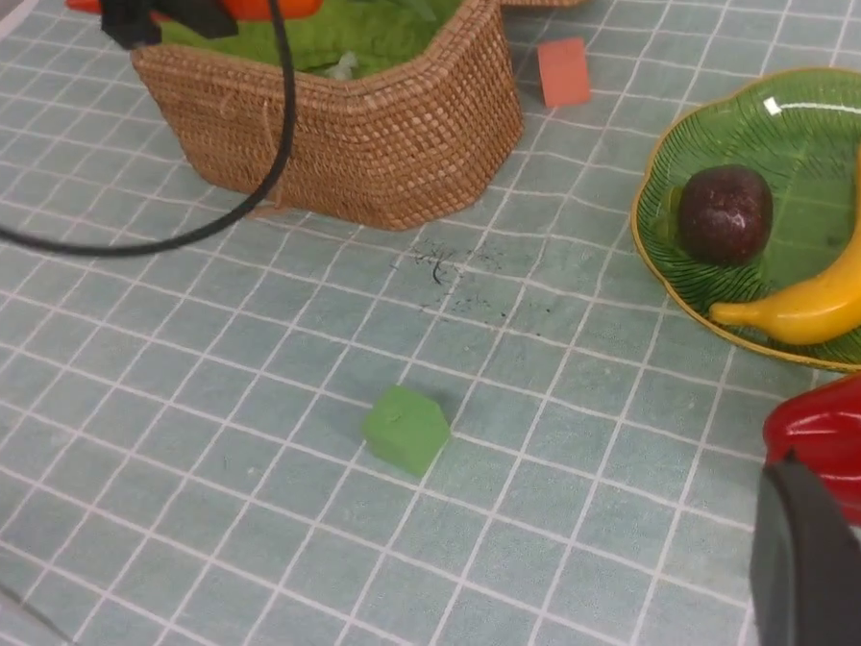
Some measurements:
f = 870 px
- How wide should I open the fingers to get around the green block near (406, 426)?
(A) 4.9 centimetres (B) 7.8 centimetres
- (A) 4.9 centimetres
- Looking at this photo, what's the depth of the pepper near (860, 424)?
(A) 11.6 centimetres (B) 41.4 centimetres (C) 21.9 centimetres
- (B) 41.4 centimetres
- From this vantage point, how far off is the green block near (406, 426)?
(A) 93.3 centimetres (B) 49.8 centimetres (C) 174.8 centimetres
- (B) 49.8 centimetres
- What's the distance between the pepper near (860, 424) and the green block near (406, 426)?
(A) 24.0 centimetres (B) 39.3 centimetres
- (A) 24.0 centimetres
